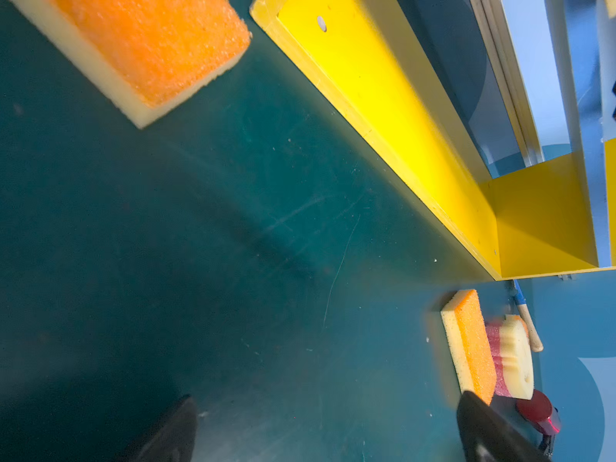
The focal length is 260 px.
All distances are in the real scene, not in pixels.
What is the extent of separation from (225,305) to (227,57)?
106 millimetres

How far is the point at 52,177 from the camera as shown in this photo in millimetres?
95

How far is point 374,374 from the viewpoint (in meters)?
0.18

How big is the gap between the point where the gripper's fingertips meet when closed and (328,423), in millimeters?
72

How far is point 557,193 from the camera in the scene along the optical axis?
0.41 m

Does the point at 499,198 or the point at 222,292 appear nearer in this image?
the point at 222,292

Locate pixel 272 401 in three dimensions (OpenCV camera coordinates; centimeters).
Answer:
(-1.7, 8.0, 12.5)

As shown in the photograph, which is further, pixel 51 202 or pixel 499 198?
pixel 499 198

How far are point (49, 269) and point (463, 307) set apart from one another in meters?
0.32

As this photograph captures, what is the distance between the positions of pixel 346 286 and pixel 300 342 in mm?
51

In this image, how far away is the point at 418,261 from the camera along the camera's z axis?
255mm

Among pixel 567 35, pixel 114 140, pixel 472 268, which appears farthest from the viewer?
pixel 472 268

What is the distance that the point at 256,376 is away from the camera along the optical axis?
0.402 ft

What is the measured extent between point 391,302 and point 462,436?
0.13 metres

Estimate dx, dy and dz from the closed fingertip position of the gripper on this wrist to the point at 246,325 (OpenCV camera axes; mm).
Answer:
(-35, -17, 37)

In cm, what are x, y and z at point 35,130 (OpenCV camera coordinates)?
(-8.8, -3.0, 9.5)

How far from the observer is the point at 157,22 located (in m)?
0.11

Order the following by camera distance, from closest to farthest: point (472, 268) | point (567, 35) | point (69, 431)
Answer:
point (69, 431)
point (567, 35)
point (472, 268)

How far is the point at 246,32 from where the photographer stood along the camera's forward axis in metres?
0.14

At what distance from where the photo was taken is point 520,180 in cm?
45.8

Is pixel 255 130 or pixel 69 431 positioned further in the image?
pixel 255 130

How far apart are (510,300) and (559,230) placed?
16.5 centimetres

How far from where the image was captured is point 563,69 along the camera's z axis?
176 mm

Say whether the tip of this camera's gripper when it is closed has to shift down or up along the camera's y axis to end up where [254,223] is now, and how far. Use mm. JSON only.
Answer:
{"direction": "up", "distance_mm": 63}

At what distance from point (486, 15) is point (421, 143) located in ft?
0.78

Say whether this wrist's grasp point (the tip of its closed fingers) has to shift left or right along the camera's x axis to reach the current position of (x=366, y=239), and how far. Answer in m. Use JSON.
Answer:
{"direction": "right", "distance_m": 0.041}

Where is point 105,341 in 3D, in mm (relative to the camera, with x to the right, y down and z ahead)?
(-69, 36, 91)
